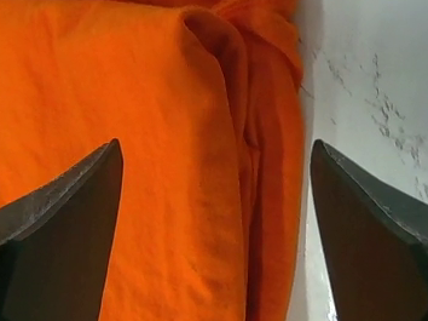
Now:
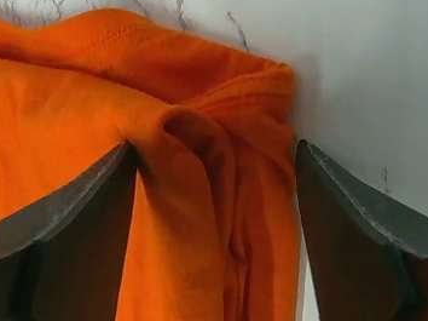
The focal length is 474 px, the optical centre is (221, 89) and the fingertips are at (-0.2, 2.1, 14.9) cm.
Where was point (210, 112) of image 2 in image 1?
[226, 14]
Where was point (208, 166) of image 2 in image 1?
[223, 64]
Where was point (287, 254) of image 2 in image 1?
[294, 140]
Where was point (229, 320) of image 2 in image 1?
[244, 200]
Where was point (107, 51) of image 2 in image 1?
out of view
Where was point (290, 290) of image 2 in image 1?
[297, 172]
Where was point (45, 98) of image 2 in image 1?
[77, 21]
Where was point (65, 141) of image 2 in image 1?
[97, 57]
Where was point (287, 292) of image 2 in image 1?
[294, 175]
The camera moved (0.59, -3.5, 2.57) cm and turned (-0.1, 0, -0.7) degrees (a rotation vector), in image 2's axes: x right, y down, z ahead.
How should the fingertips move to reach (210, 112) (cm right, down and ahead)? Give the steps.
In image 1: (226, 14)
Lens distortion: small
Without the rotation = (226, 14) rotated by (0.1, 0, 0.7) degrees = (227, 13)
Shift in y = 13 - 112 = -99 px
Pixels from centre = 13 - 89 = -76 px
Depth = (focal length * move down - pixels from centre * move ahead) / shift = (474 * (-3.5) - (-76) * 2.57) / (-99) = (-1659 - (-195.32)) / (-99) = -1463.68 / (-99) = 14.8 cm
Right of the camera = (x - centre x) * depth / focal length = (210 - 221) * 14.8 / 474 = -0.3 cm
Down from the camera = (y - centre y) * depth / focal length = (112 - 89) * 14.8 / 474 = 0.7 cm
From the fingertips = (right, down, depth) - fingertips = (-0.3, 0.7, 14.8) - (-0.2, 2.1, 14.9) = (-0.1, -1.4, -0.1) cm
Between the fingers? maybe
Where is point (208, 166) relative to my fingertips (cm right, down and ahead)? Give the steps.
In image 1: (223, 64)
Lens distortion: small
Without the rotation = (223, 64) rotated by (0.1, 0, 0.7) degrees = (223, 63)
Shift in y = 63 - 166 = -103 px
Pixels from centre = 63 - 89 = -26 px
Depth = (focal length * move down - pixels from centre * move ahead) / shift = (474 * (-3.5) - (-26) * 2.57) / (-103) = (-1659 - (-66.82)) / (-103) = -1592.18 / (-103) = 15.5 cm
Right of the camera = (x - centre x) * depth / focal length = (208 - 221) * 15.5 / 474 = -0.4 cm
Down from the camera = (y - centre y) * depth / focal length = (166 - 89) * 15.5 / 474 = 2.5 cm
From the fingertips = (right, down, depth) - fingertips = (-0.4, 2.5, 15.5) - (-0.2, 2.1, 14.9) = (-0.2, 0.4, 0.6) cm
Between the fingers? yes
